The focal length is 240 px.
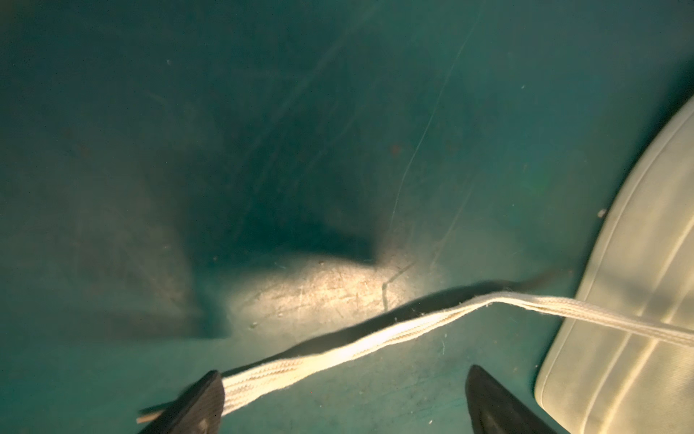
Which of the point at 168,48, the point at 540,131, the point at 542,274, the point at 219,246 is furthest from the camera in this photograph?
the point at 542,274

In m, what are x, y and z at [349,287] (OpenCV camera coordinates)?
(0.003, 0.025, 0.120)

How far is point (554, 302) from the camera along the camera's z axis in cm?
15.5

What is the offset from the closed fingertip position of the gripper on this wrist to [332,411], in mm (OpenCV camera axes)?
(-6, 50, 54)

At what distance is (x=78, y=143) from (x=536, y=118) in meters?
0.180

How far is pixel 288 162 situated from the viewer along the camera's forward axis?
3.67 inches

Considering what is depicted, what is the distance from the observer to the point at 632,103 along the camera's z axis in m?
0.126

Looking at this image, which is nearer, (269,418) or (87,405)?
(87,405)

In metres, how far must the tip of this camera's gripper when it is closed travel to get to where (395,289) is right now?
0.050

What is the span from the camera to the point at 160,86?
7.6 centimetres

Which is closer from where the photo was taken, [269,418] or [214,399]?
[214,399]

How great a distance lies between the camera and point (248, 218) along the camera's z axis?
0.097 m

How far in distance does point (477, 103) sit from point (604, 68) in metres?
0.069

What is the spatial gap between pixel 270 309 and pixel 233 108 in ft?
0.260

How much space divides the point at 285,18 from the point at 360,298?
0.110 meters

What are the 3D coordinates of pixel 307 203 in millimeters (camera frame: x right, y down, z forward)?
(-15, -11, 100)

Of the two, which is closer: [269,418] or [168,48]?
[168,48]

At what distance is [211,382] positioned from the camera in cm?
8.5

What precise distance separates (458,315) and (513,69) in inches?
4.64

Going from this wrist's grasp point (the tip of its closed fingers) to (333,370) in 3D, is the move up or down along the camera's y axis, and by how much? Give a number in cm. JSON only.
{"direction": "down", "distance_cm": 2.1}

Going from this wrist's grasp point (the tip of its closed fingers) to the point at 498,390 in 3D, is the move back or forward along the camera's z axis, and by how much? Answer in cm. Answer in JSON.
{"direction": "back", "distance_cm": 1.7}

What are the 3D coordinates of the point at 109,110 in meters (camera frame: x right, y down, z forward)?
(-0.072, -0.035, 0.075)

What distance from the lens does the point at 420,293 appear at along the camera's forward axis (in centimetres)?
13.3

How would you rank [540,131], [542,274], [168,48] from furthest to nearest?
1. [542,274]
2. [540,131]
3. [168,48]

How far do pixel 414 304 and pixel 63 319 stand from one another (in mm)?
152

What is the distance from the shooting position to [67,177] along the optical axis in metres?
0.078

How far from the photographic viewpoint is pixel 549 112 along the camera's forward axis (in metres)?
0.115
